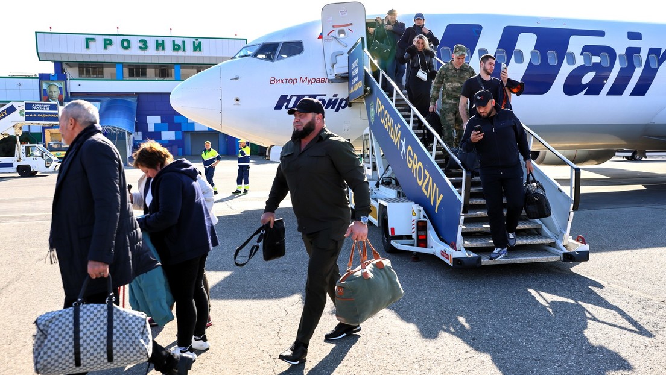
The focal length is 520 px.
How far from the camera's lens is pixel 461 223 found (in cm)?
537

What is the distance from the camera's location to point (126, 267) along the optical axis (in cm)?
290

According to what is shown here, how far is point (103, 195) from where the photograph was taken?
8.87 feet

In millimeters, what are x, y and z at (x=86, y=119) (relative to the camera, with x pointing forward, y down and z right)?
(2934, -389, -1402)

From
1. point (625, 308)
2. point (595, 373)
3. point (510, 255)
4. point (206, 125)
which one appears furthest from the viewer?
point (206, 125)

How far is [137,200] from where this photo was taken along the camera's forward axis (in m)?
4.23

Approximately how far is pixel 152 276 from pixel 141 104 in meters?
45.3

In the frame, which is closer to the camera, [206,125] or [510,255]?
[510,255]

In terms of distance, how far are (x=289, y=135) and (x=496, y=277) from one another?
5.46 meters

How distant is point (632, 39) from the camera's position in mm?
11578

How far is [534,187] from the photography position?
216 inches

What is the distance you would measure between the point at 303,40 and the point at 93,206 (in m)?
7.79

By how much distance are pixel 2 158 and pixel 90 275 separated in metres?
24.4

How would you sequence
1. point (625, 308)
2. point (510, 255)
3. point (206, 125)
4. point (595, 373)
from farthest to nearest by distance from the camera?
point (206, 125), point (510, 255), point (625, 308), point (595, 373)

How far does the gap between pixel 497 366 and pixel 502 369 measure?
0.19 ft

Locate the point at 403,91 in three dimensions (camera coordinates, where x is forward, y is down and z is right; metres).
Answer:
(9.56, -1.77, 1.30)

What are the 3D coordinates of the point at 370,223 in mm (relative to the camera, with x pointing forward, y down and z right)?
(8734, 608, 639)

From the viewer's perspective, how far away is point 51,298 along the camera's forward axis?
505 cm

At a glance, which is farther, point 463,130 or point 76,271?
point 463,130

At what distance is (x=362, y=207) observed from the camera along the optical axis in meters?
3.48

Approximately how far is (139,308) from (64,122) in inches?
53.2

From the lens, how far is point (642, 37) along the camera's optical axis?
11727 millimetres

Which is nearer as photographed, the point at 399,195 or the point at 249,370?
the point at 249,370
